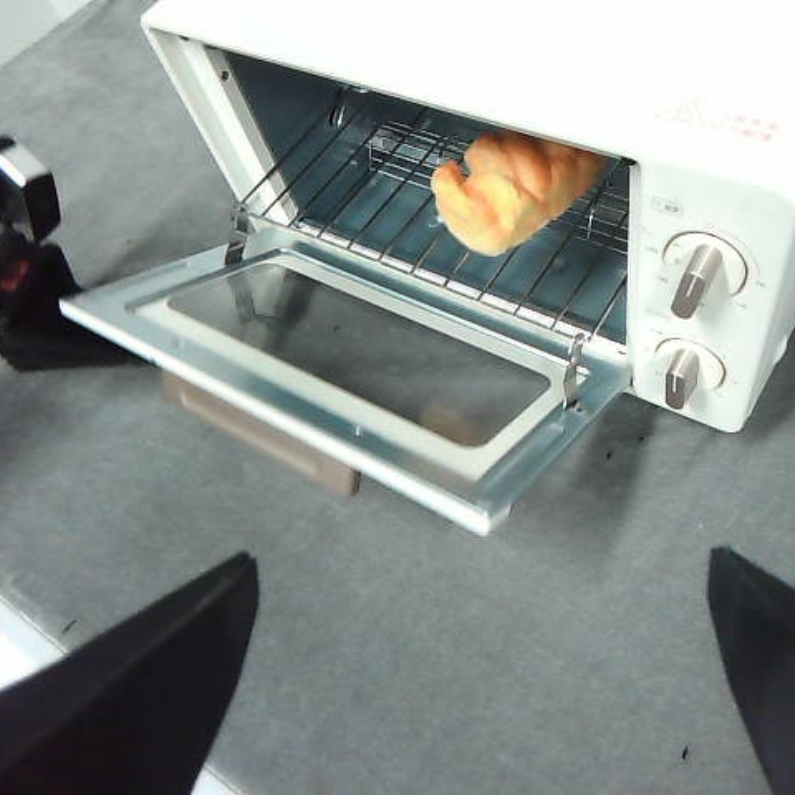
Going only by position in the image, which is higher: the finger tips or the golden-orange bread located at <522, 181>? the golden-orange bread located at <522, 181>
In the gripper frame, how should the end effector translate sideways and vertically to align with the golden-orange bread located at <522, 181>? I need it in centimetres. 2.0 to the right and 3.7 up
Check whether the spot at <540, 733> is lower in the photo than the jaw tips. yes
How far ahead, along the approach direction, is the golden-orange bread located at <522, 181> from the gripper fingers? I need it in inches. 11.1
